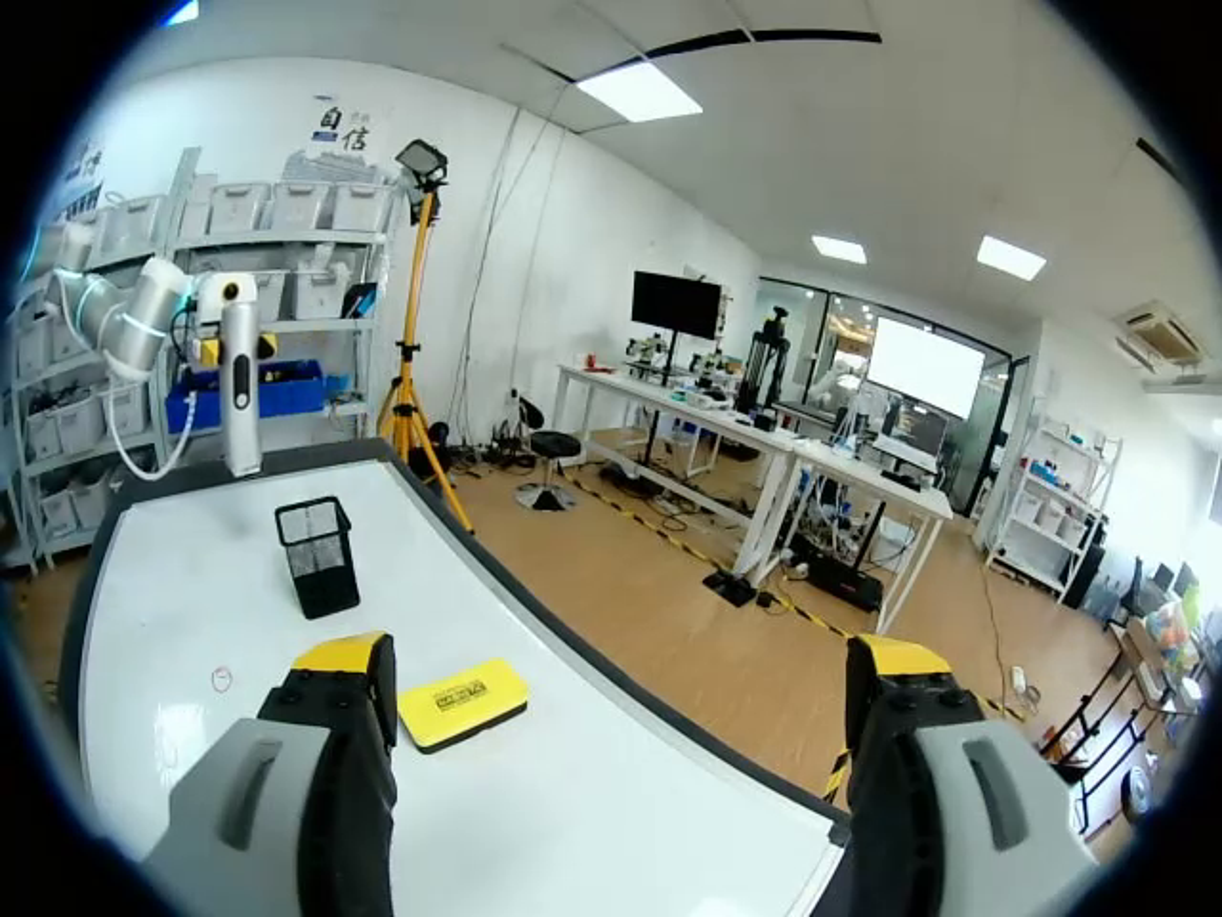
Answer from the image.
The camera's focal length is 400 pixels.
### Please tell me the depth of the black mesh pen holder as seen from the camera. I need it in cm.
Around 34.2 cm.

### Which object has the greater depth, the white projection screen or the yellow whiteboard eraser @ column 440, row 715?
The white projection screen.

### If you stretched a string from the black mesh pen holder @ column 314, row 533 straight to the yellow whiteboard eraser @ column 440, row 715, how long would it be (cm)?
Around 24.9 cm.

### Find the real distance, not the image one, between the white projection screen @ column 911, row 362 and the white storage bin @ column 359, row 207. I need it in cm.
Around 271.4 cm.

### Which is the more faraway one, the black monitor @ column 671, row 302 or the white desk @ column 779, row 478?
The black monitor.

